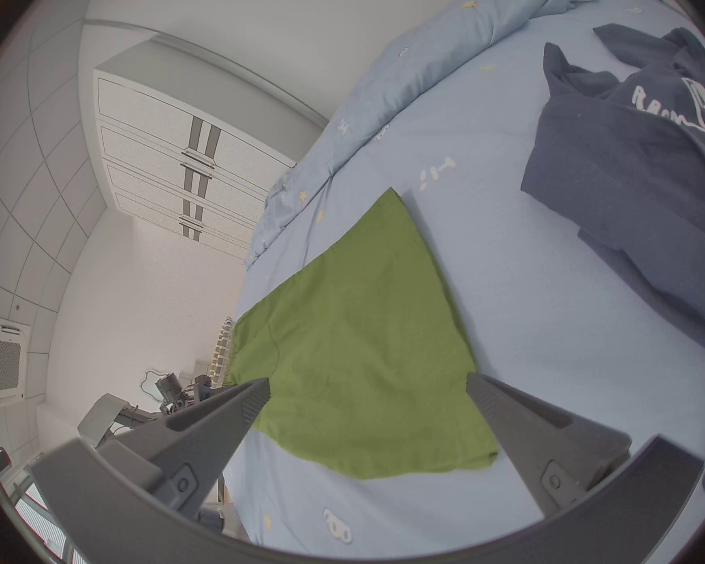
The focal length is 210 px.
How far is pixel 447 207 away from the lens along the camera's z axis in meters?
0.19

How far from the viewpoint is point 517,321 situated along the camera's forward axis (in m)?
0.11

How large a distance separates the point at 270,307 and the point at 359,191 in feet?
0.89

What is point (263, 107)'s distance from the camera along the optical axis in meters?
1.01

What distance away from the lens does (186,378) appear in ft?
7.86

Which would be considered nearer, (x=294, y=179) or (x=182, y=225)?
(x=294, y=179)

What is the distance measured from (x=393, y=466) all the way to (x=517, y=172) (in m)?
0.26

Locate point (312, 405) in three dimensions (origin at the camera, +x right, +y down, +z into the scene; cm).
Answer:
(-4.5, 13.9, 21.6)

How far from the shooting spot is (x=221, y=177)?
1.17 m

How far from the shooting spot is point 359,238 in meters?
0.27

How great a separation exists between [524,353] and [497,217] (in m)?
0.11

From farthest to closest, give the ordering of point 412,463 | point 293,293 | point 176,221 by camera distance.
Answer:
1. point 176,221
2. point 293,293
3. point 412,463

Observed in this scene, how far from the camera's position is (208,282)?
2.21m

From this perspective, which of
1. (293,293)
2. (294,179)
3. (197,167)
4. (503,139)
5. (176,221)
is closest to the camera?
(503,139)

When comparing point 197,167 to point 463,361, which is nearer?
point 463,361

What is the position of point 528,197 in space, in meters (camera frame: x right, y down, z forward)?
(0.136, -0.065, 0.124)

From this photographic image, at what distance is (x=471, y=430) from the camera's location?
0.345 feet

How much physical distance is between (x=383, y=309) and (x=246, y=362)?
324mm

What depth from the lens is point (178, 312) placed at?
2.16 meters

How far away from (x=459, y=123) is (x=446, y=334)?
0.26 metres

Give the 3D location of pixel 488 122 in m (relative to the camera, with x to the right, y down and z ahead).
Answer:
(0.152, -0.180, 0.172)

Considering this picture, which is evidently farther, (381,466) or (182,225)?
(182,225)
